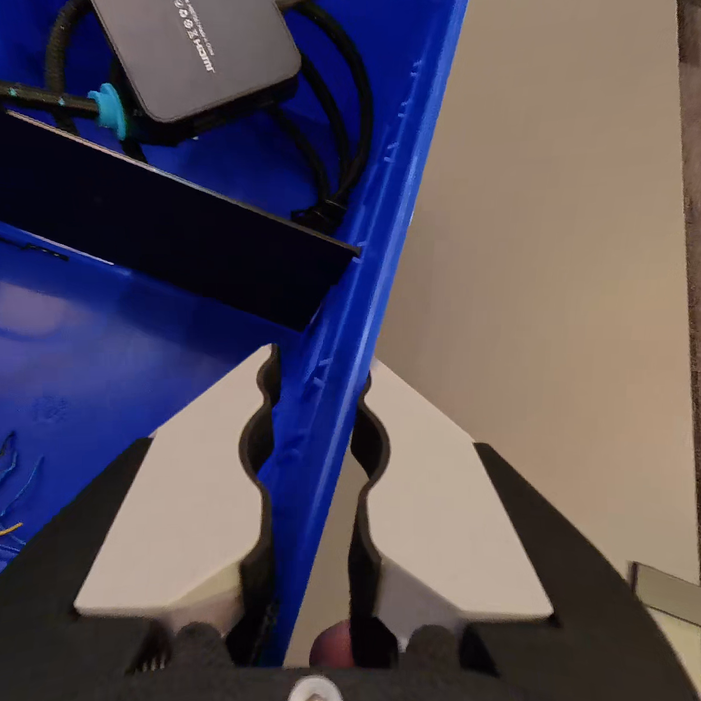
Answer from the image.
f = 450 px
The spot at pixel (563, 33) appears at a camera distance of 373 mm.
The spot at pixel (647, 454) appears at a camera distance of 254 mm.
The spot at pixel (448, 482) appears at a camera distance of 84 mm.
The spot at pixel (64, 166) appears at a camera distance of 157 mm.
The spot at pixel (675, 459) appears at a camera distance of 258 mm.
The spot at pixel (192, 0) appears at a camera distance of 168 mm.
